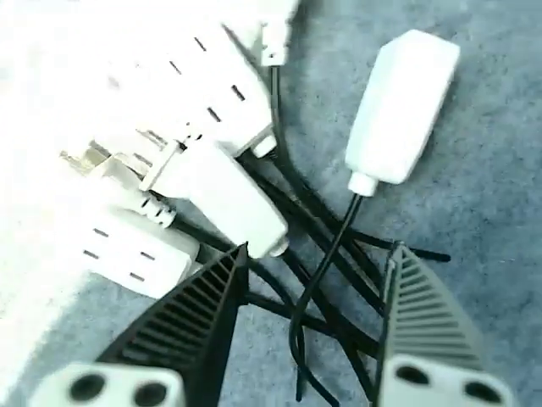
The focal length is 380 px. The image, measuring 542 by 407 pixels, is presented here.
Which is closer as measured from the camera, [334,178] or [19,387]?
[334,178]

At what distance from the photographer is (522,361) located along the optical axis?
0.182m

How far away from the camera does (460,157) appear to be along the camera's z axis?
15.5cm

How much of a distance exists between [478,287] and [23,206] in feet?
0.702

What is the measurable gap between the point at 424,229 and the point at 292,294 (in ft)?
0.219

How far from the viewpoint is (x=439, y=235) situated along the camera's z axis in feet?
0.545

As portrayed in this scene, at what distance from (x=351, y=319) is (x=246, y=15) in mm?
141

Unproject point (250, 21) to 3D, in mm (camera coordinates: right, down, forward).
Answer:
(-8, -70, 146)

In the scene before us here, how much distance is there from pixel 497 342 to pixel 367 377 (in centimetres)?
6.3

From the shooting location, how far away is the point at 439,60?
123 mm

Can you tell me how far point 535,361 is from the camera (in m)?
0.182

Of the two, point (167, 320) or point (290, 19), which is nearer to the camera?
point (167, 320)

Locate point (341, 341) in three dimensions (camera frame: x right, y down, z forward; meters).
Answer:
(0.034, 0.066, 0.184)

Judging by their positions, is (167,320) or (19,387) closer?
(167,320)

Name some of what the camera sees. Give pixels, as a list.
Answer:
- black cables (325, 309)

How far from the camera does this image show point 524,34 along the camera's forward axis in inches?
5.49

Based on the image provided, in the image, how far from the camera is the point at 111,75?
0.156 metres

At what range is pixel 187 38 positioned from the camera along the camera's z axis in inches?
5.20
